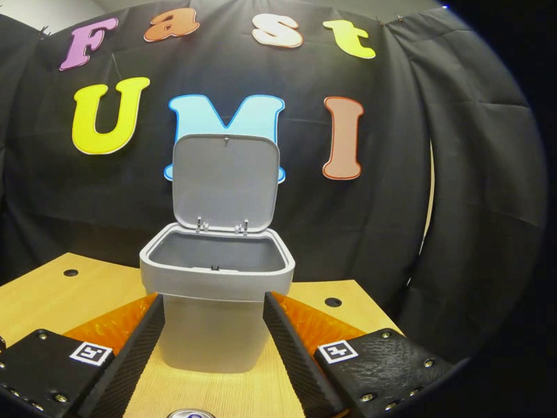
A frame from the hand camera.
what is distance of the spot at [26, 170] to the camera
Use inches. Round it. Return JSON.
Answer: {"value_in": 16}
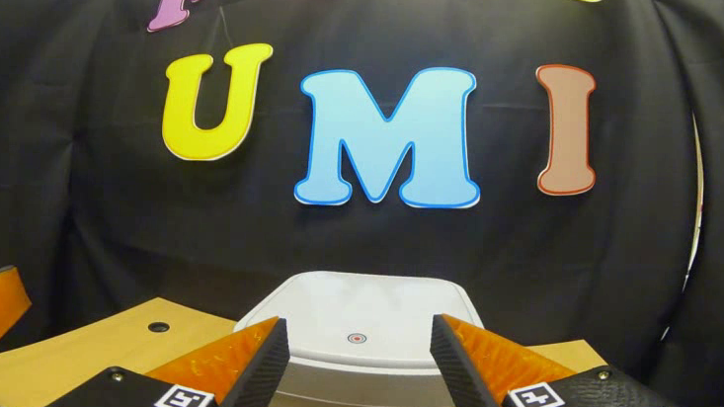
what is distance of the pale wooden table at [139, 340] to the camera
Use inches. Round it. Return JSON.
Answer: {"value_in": 19}
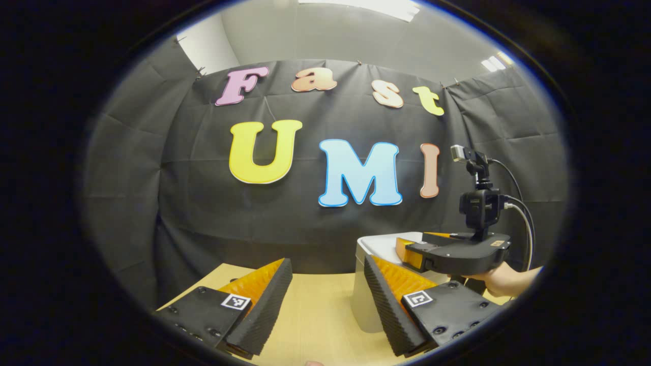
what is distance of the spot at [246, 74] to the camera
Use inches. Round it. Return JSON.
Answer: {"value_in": 30}
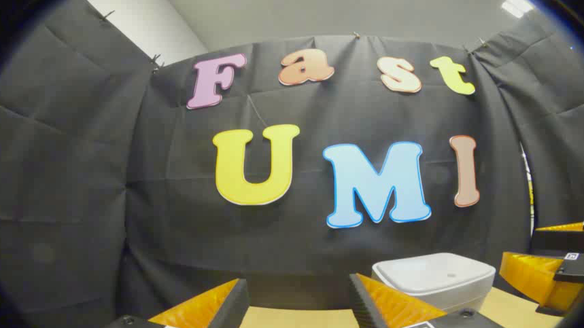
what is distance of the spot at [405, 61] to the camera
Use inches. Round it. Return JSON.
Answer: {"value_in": 36}
